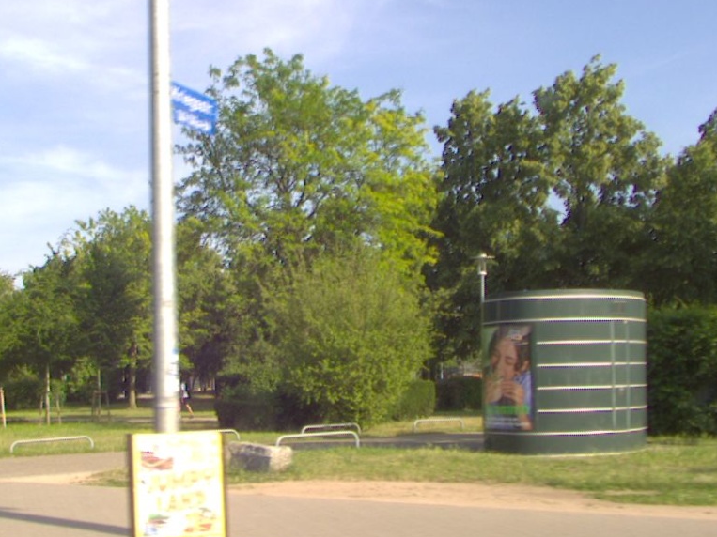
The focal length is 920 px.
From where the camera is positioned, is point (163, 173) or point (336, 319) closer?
point (163, 173)

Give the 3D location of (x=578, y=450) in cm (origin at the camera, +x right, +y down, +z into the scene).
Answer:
(361, 295, 1607)

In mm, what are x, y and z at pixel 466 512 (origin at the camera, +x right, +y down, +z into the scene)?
(1125, 2479, 9863)

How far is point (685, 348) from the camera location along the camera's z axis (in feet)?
65.4

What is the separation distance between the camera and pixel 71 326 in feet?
110

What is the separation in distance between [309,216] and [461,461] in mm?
20805

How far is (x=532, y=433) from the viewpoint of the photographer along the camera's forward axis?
1596 centimetres

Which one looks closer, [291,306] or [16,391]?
[291,306]

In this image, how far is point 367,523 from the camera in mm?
9264

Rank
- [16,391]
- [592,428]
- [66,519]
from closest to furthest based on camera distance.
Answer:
1. [66,519]
2. [592,428]
3. [16,391]

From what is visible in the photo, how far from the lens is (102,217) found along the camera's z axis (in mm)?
51870

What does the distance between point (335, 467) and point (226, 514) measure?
8.59 metres

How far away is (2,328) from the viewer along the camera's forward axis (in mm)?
34299

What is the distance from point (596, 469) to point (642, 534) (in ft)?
16.4

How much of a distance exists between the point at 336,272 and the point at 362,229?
16.8ft

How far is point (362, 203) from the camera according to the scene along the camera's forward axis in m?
32.7

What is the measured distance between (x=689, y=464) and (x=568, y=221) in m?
30.8

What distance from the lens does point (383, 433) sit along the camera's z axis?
2476cm

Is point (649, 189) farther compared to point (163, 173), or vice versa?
point (649, 189)

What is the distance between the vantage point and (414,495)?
1127 cm

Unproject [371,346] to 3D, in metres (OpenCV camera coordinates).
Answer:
(0.32, 2.04, 25.37)

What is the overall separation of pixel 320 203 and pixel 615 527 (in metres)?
21.7

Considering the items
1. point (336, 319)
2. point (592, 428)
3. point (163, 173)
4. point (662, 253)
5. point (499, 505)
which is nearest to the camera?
point (163, 173)
